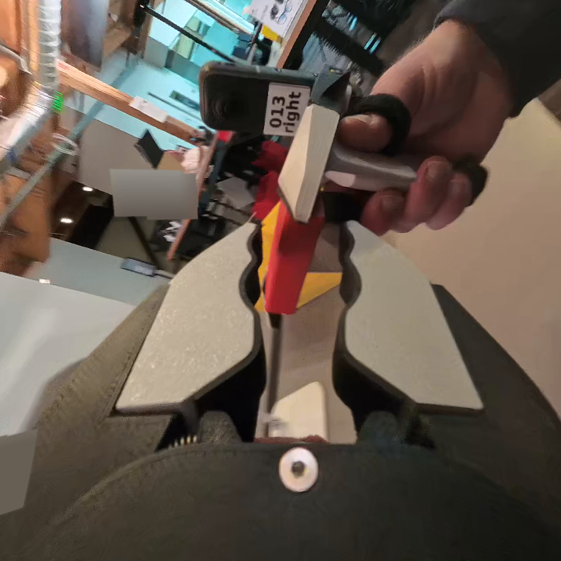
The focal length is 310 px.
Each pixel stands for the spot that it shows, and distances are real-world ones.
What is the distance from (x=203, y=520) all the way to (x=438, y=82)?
210 millimetres

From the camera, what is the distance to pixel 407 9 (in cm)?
204.8

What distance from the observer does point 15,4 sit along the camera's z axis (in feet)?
10.808

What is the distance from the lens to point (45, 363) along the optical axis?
4153mm

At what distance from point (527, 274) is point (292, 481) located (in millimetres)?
320

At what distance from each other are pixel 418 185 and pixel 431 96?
0.050 meters

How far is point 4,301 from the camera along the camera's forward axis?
4.239 metres

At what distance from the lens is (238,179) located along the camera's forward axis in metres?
3.700

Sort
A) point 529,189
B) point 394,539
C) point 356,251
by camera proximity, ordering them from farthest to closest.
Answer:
point 529,189 > point 356,251 > point 394,539

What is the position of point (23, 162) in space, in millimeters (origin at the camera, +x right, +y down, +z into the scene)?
(-3939, -1882, 5023)

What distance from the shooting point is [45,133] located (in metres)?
4.696

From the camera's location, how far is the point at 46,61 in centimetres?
342.5

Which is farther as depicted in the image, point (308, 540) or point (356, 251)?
point (356, 251)

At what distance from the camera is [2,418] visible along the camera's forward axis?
12.373 feet

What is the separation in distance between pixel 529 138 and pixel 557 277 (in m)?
0.158

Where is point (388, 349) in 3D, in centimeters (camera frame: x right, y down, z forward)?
(2.6, 1.5, 7.3)

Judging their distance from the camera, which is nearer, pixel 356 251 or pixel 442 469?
pixel 442 469

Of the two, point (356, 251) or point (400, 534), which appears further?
point (356, 251)

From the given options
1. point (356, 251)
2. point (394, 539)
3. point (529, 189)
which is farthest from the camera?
point (529, 189)

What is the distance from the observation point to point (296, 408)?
21.90 inches

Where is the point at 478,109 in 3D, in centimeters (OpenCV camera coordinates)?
(12.2, -10.5, 17.5)

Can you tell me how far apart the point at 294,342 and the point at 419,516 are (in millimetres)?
603

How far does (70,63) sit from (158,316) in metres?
5.687
